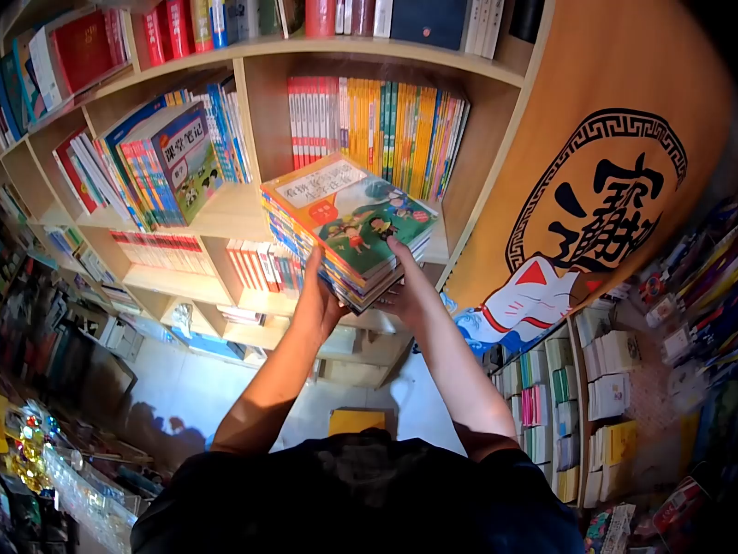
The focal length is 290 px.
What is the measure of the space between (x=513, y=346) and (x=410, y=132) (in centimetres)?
130.1

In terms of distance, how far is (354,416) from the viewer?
1418mm

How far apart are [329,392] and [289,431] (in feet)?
1.109

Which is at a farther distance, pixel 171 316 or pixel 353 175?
pixel 171 316

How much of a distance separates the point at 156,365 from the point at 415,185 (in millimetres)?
2036

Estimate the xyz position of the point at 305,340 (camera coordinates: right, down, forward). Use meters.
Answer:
(-0.092, 0.093, 0.399)

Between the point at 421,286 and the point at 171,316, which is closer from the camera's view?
the point at 421,286

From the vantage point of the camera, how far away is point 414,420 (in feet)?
4.946

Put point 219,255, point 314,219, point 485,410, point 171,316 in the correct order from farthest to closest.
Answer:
point 171,316
point 219,255
point 314,219
point 485,410

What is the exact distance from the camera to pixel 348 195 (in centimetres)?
47.5

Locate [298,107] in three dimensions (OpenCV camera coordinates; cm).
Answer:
(-14.3, -36.5, 51.9)

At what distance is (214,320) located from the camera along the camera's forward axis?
1.134 m

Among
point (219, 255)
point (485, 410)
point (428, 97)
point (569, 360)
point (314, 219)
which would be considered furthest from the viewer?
point (569, 360)

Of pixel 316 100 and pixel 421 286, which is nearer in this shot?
pixel 421 286

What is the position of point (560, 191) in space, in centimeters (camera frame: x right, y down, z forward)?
(50.8, -22.2, 59.7)

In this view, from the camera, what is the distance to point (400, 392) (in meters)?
1.631

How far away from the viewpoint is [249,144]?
15.65 inches

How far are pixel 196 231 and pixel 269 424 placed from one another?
493 millimetres

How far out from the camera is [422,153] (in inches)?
23.70

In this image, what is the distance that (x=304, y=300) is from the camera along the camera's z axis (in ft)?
1.308

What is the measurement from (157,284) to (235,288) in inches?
14.69

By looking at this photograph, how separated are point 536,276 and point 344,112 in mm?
742

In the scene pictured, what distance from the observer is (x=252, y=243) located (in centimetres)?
76.2
